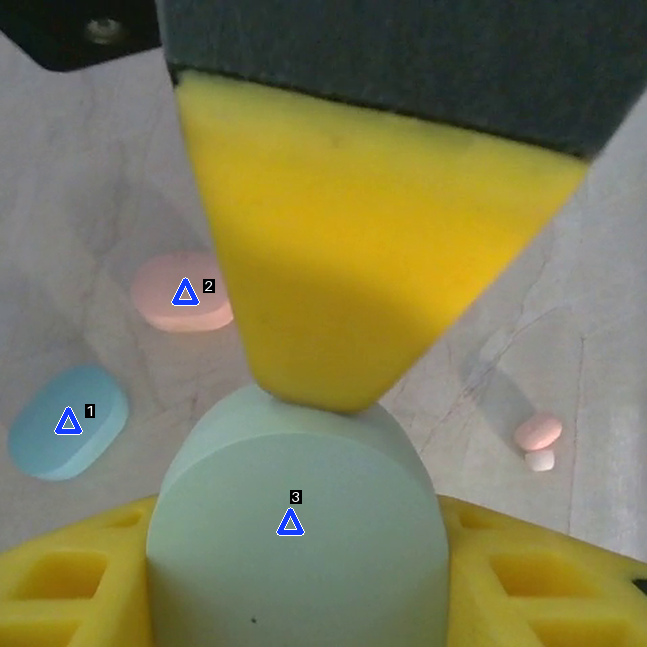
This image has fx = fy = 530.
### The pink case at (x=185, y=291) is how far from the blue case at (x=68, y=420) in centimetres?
8.5cm

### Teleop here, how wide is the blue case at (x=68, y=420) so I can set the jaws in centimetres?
5.9cm

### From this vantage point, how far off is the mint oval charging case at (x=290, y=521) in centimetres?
6.4cm

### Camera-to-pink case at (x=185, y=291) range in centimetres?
27.9cm

